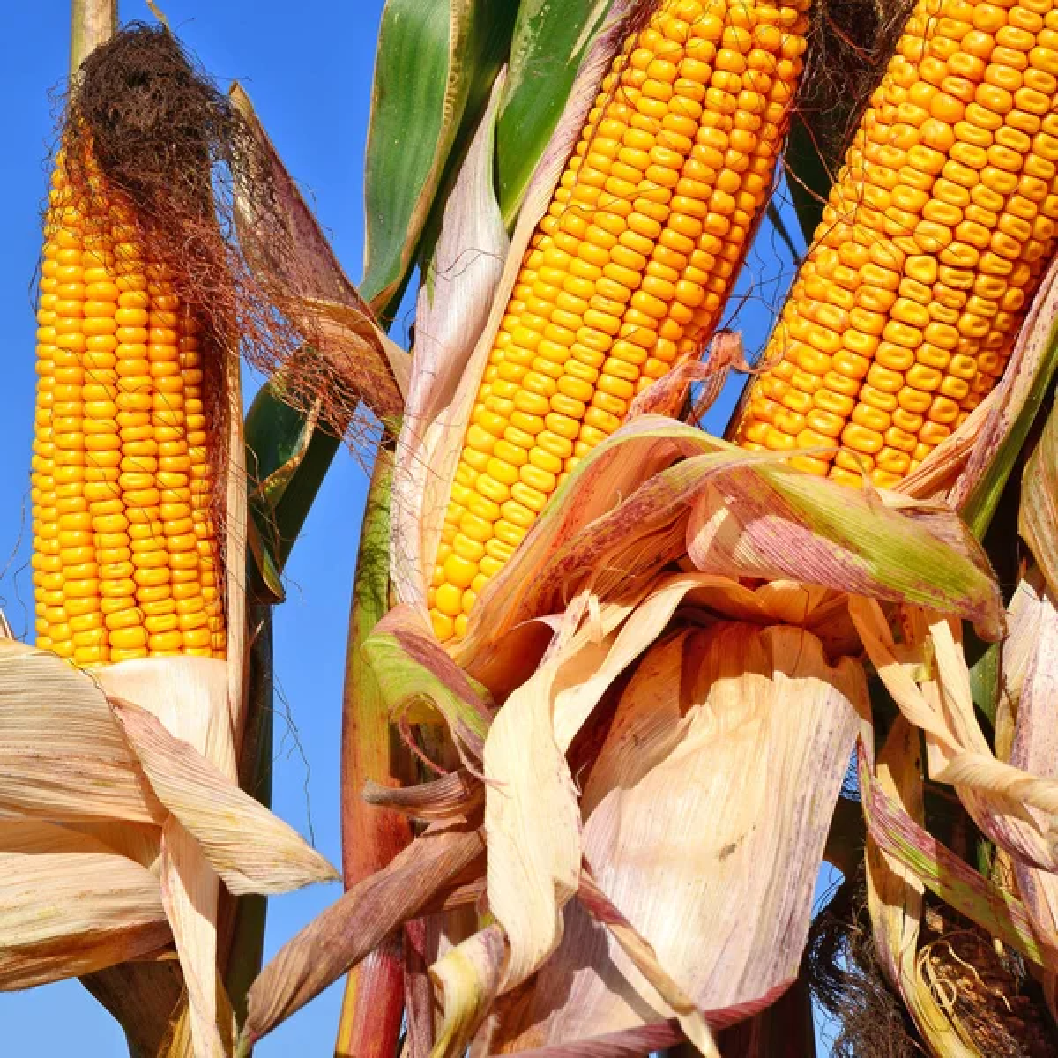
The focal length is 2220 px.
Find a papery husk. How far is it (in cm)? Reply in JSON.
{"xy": [723, 533], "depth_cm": 57.5}
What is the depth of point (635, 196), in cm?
62.3
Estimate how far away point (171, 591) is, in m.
0.664
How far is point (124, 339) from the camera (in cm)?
66.4
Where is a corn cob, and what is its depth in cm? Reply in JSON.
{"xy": [117, 447], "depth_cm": 66.2}
